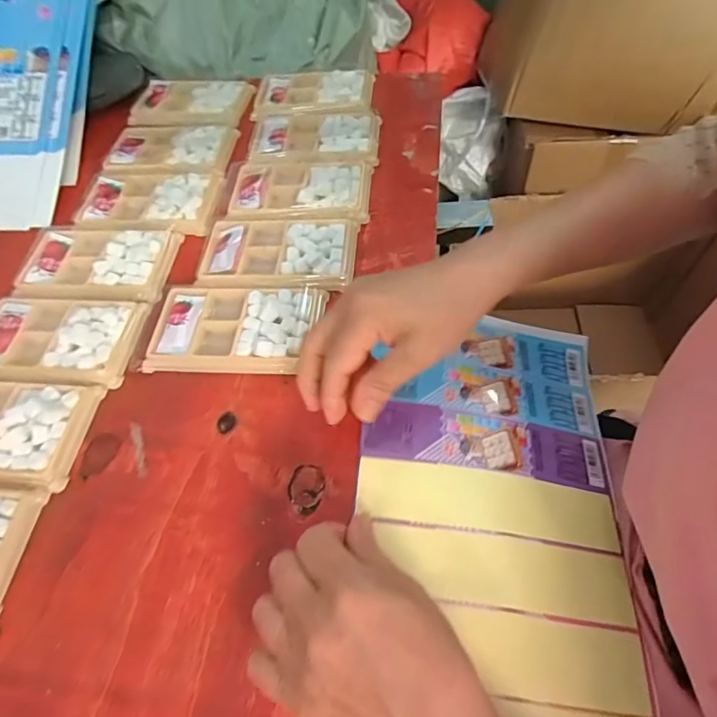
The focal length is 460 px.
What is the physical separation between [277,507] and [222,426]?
73 millimetres

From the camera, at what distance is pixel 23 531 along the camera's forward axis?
0.969ft

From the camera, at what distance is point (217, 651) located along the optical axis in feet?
0.84

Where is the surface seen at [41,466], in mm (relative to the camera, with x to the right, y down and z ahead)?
(-215, 73, 310)

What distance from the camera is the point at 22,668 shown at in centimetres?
26.2

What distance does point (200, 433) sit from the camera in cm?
32.7

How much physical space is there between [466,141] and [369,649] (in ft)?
3.21

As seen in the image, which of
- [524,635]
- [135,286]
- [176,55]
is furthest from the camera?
[176,55]

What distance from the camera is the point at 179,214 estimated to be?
431mm

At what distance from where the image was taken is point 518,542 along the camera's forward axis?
10.89 inches

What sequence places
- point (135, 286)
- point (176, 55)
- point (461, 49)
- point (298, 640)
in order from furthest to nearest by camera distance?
point (461, 49) → point (176, 55) → point (135, 286) → point (298, 640)

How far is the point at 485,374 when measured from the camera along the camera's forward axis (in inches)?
13.35

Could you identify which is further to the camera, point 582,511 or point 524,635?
point 582,511

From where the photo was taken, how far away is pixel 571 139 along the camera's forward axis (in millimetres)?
839

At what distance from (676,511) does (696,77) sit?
0.82 metres

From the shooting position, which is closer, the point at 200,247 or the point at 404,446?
the point at 404,446

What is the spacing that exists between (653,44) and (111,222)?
831 millimetres

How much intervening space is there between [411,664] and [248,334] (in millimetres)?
242

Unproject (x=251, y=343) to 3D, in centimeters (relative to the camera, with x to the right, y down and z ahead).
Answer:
(-8.2, -1.1, 35.2)

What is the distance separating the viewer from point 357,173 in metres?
0.44

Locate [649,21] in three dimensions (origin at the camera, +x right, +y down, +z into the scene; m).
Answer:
(0.439, -0.509, 0.686)

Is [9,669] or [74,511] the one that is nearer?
[9,669]

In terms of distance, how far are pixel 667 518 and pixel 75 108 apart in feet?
2.09
